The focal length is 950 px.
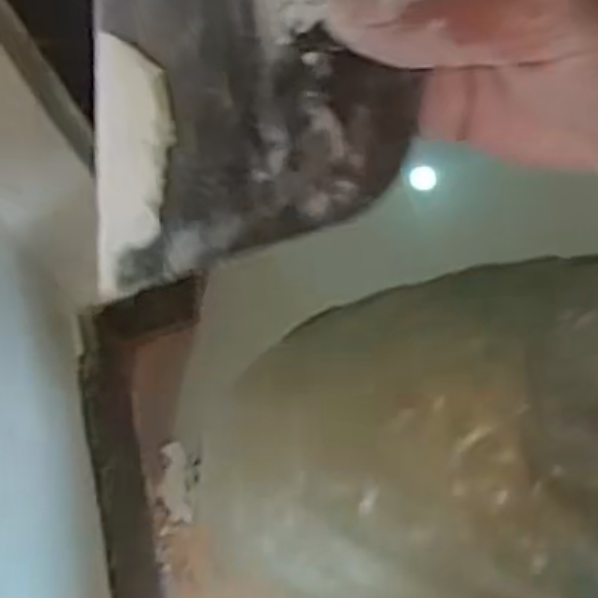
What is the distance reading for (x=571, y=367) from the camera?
397 mm

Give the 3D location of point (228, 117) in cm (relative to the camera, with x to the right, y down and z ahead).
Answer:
(-2.0, -5.1, 26.9)

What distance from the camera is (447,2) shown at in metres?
0.253

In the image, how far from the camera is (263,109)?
27.3cm

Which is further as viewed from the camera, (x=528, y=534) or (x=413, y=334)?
(x=413, y=334)

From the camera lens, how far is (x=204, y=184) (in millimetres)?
278

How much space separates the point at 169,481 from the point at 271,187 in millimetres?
497

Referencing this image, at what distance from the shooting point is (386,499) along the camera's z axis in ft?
1.377

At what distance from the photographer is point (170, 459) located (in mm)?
753

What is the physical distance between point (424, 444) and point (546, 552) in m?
0.066

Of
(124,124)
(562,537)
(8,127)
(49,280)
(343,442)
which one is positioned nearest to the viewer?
(124,124)

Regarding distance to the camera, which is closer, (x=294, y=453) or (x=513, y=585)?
(x=513, y=585)

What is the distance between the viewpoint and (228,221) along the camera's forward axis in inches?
11.34

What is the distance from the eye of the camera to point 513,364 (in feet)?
1.337

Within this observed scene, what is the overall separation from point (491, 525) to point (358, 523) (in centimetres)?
6.0

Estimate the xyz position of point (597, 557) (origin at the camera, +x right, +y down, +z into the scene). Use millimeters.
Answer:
(122, 105, 389)

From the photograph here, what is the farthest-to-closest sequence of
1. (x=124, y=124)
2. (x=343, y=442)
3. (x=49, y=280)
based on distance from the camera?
(x=49, y=280) > (x=343, y=442) > (x=124, y=124)

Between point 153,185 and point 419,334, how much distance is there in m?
0.204

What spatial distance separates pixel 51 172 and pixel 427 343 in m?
0.256

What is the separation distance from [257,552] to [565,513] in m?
0.142

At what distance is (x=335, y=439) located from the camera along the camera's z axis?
0.436m

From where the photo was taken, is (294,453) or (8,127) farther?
(8,127)

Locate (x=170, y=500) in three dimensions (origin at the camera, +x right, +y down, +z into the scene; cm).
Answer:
(-9.4, 14.9, 74.3)
